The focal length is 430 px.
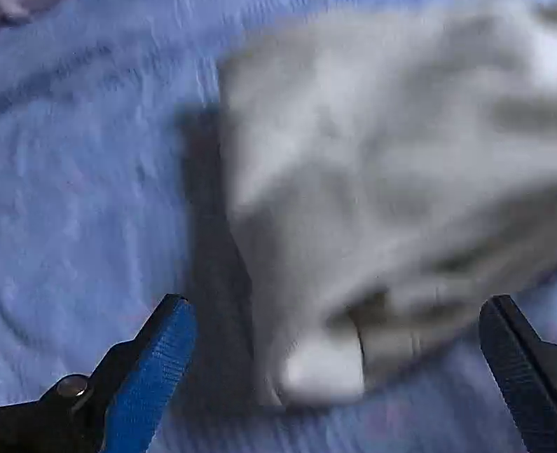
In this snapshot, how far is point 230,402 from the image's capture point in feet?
0.628

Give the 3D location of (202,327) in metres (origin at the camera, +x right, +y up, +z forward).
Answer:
(-0.040, -0.053, 0.217)

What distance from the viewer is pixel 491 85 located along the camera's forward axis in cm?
20.7

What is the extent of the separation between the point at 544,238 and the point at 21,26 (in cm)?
70.5

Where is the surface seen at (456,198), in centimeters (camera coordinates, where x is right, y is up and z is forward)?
(8.0, 1.2, 18.1)

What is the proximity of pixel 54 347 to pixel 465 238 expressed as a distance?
0.231m

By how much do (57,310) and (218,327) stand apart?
0.108 metres

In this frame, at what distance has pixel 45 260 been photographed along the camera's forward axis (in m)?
0.263

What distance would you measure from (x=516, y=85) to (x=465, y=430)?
0.179 metres

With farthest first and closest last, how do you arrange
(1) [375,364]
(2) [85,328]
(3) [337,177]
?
(2) [85,328] > (3) [337,177] > (1) [375,364]

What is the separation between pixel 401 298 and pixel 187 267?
12.3 cm

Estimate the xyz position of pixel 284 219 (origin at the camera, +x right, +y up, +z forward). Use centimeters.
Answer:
(0.3, 0.3, 19.5)

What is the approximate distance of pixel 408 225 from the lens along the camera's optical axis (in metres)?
0.181

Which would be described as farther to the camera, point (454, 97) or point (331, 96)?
point (331, 96)

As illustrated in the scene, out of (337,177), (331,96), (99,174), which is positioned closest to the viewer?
(337,177)

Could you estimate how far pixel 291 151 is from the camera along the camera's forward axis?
0.233 m

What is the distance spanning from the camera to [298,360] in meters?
0.158

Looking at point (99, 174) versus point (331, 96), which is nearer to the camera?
point (331, 96)

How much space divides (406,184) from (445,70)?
0.101 meters

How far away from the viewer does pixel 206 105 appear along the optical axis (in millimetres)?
332

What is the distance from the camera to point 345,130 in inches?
9.30

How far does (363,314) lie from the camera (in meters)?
0.180

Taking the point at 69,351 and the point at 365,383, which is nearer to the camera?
the point at 365,383
